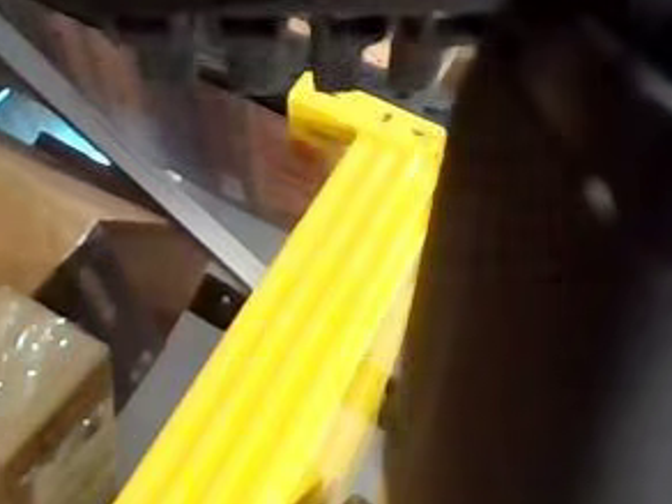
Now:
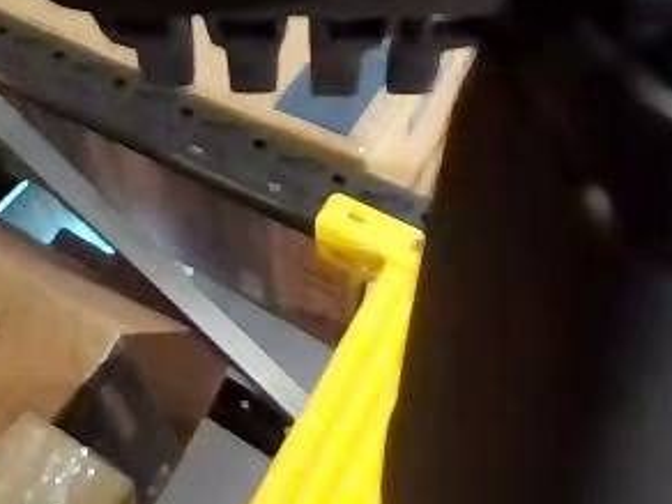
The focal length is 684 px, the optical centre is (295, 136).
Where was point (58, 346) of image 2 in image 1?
[35, 229]
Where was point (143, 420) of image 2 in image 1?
[123, 305]
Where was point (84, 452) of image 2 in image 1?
[59, 321]
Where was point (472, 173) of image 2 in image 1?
on the gripper
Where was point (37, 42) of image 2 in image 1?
out of view
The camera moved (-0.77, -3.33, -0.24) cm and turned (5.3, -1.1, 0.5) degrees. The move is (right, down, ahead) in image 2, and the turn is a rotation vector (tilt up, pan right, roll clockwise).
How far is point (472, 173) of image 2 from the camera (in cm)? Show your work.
Match in image 1: it moves with the camera, so can't triangulate
Estimated depth ≈ 6.4 cm
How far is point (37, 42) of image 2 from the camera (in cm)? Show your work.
Match in image 1: out of view, so can't triangulate
Estimated depth ≈ 44.9 cm
